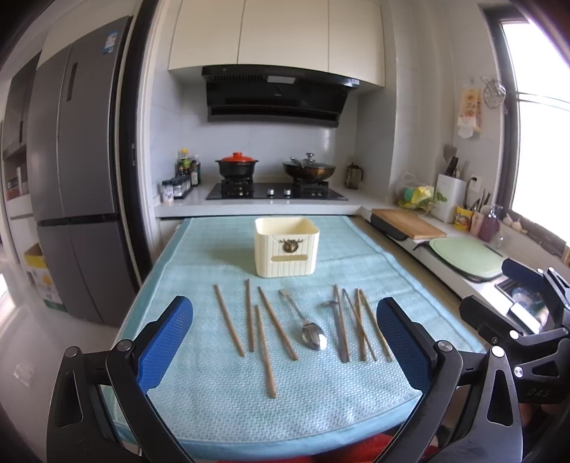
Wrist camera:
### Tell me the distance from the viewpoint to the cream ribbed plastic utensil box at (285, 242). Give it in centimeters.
~53.7 cm

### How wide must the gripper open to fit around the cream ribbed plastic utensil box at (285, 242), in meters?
~0.160 m

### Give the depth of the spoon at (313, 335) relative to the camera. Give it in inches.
~15.0 in

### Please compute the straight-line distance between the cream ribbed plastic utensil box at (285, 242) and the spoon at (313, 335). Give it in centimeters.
~23.8 cm

